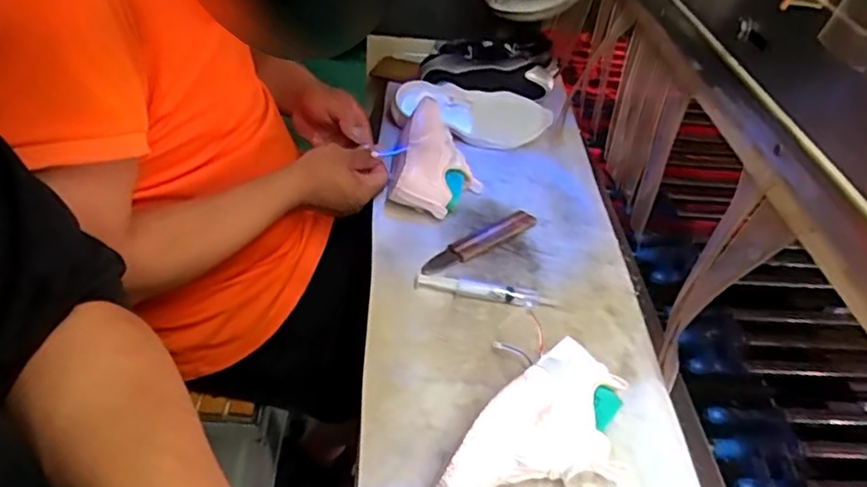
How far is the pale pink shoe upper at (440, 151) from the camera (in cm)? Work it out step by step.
Endpoints: (426, 97), (478, 193)
Physical span ≈ 13.4 cm
Span in pixels = √((478 - 426)² + (193 - 97)²) = 109 px
Focal length ≈ 650 px
Depth = focal length · physical span / span in pixels = 650 · 13.4 / 109 = 79.9 cm
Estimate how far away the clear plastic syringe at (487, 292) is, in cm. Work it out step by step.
Endpoints: (416, 278), (557, 303)
Physical span ≈ 14.6 cm
Span in pixels = √((557 - 416)² + (303 - 278)²) = 143 px
Depth = focal length · physical span / span in pixels = 650 · 14.6 / 143 = 66.4 cm
